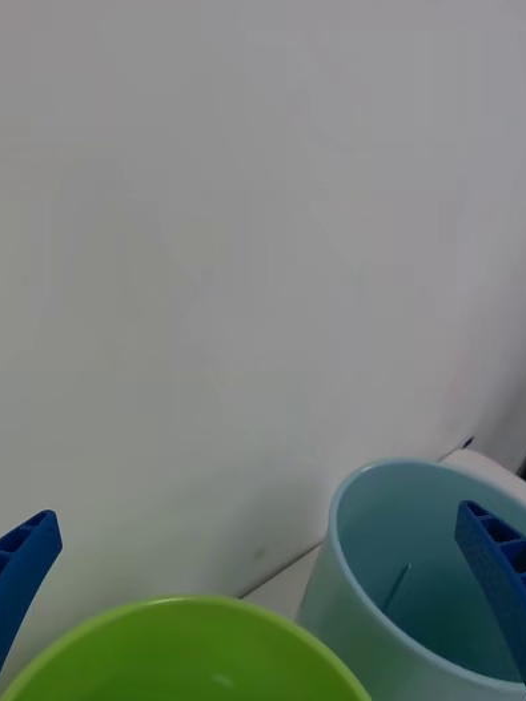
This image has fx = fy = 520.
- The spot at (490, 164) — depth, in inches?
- Estimated at 18.2 in.
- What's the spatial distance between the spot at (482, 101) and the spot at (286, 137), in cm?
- My estimate is 20.5 cm.
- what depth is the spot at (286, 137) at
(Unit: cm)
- It's roughly 29.7 cm from the lens.
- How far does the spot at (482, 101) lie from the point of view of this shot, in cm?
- 40.9 cm or so.
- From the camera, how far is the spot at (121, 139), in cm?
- It's roughly 23.5 cm from the lens.
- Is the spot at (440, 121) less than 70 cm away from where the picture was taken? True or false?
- true
